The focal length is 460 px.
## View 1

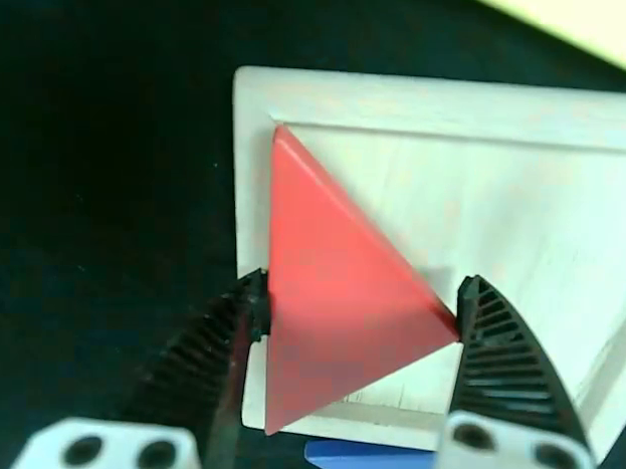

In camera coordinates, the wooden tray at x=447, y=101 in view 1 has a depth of 4 inches.
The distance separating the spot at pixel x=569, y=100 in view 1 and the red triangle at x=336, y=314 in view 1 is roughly 3 inches.
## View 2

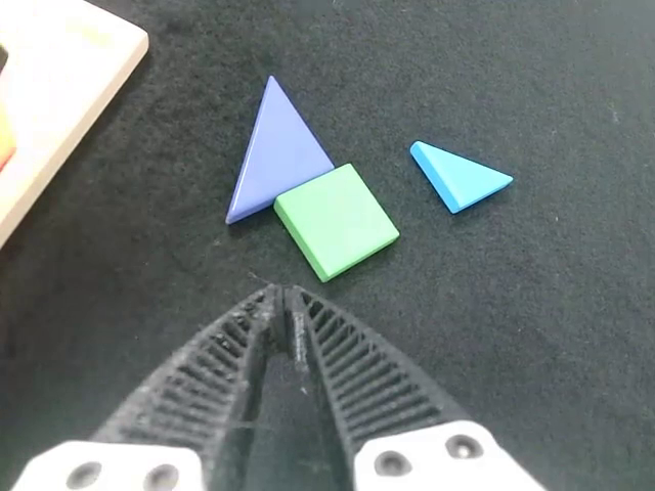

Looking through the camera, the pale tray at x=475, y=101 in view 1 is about 4 inches away.
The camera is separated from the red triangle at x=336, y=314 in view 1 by 5 inches.
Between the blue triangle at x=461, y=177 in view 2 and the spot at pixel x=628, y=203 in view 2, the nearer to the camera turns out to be the blue triangle at x=461, y=177 in view 2.
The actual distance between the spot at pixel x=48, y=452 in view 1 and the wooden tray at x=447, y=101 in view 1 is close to 4 inches.
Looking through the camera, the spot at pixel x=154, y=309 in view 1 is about 6 inches away.
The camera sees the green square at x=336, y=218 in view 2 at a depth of 7 inches.
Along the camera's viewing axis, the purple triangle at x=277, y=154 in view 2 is 7 inches out.
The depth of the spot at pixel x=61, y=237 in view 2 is 6 inches.
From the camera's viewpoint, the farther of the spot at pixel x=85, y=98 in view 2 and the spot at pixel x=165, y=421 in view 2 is the spot at pixel x=85, y=98 in view 2.
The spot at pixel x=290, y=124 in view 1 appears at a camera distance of 4 inches.
